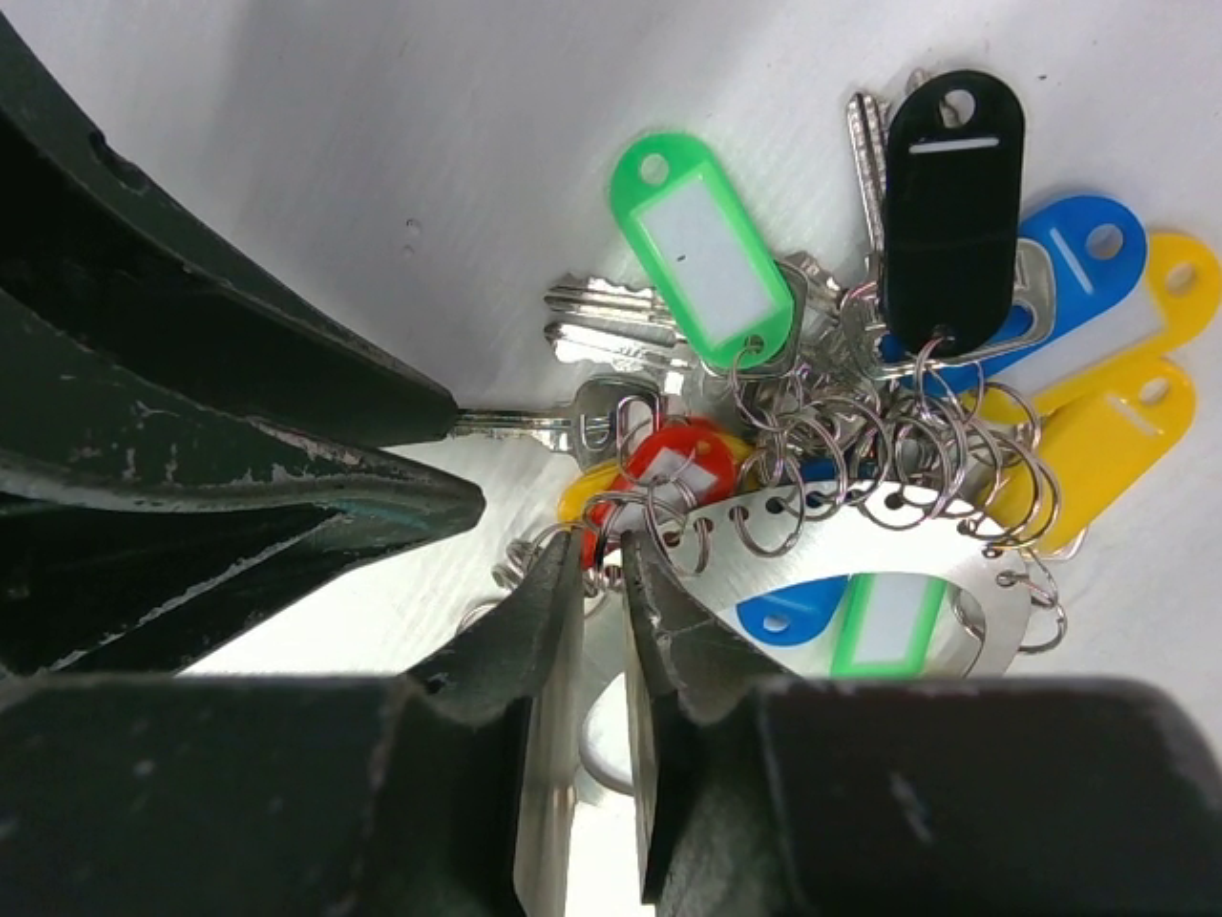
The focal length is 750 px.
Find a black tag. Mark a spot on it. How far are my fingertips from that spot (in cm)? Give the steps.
Where the fingertips would meet: pixel (601, 545), depth ~ 14.9 cm
Black tag: pixel (951, 172), depth ~ 13.1 cm
Ahead = object depth - fingertip depth = 13.1 - 14.9 = -1.8 cm
Right of the fingertips ~ 6.2 cm
Down from the fingertips ~ -6.8 cm
Straight-line distance = sqrt(ahead**2 + right**2 + down**2) = sqrt((-1.8)**2 + 6.2**2 + (-6.8)**2) = 9.4 cm
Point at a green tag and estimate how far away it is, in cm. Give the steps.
Pixel: (680, 214)
Opposite edges: (637, 141), (766, 360)
Apparent size = sqrt((766 - 637)**2 + (360 - 141)**2) = 254 px
Real size ~ 4.9 cm
Distance from the camera = focal length * real size / apparent size = 750 * 4.9 / 254 = 14.5 cm
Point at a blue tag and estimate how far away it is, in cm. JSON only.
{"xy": [791, 616], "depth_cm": 17.4}
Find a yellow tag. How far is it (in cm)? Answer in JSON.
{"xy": [1104, 438], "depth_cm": 14.9}
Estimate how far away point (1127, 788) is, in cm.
3.1
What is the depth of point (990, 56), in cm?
13.1
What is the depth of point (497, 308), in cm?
16.1
